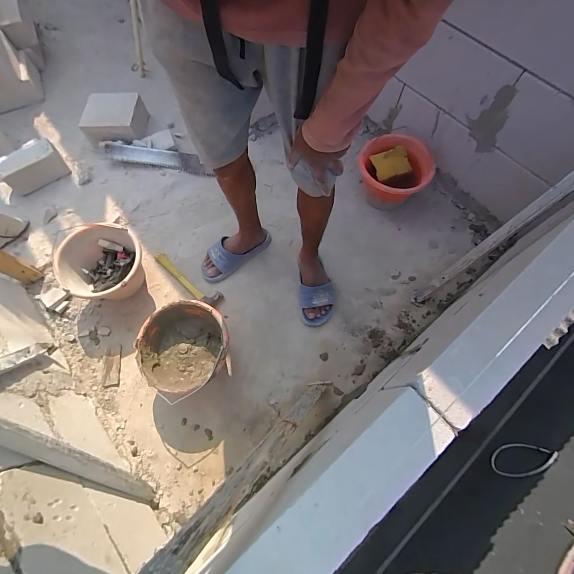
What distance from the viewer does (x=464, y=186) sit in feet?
3.570

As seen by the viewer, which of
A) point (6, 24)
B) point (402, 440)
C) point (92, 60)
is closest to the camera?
point (402, 440)

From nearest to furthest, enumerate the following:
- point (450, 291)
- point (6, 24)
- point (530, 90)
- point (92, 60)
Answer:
point (530, 90) < point (450, 291) < point (6, 24) < point (92, 60)

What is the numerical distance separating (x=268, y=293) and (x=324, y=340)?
0.771 ft

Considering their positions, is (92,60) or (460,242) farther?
(92,60)

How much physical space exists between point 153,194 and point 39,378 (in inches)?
27.40

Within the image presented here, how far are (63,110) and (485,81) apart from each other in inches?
60.51

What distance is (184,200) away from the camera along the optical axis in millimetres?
1143

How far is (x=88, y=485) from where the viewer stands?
2.049 feet

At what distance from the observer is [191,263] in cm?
106.3

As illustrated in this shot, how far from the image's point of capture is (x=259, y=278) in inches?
40.91

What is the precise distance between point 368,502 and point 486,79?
40.41 inches

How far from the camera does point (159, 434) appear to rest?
869 millimetres

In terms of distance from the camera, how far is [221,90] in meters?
0.531

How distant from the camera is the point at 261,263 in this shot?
1064 millimetres

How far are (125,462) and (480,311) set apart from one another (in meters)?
0.925

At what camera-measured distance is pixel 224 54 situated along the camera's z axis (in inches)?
17.29

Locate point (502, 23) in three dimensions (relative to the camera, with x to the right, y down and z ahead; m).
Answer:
(0.505, -0.618, 0.725)

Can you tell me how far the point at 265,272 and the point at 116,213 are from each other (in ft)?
1.894

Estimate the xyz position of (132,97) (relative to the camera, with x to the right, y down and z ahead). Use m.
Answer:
(-0.580, -0.710, 1.158)

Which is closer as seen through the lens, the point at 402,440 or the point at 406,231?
the point at 402,440

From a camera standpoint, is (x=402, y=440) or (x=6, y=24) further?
(x=6, y=24)

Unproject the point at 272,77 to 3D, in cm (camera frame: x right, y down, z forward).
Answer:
(-2.3, -33.1, 48.8)
